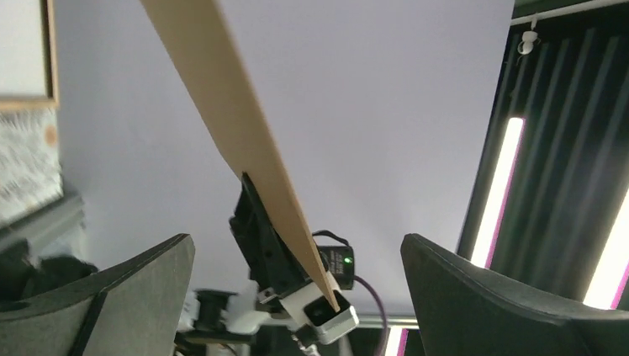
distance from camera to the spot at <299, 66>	0.781 m
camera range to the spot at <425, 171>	0.876 m
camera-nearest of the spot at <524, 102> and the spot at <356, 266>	The spot at <356, 266>
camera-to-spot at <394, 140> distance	0.846 m
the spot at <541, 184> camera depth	2.114 m
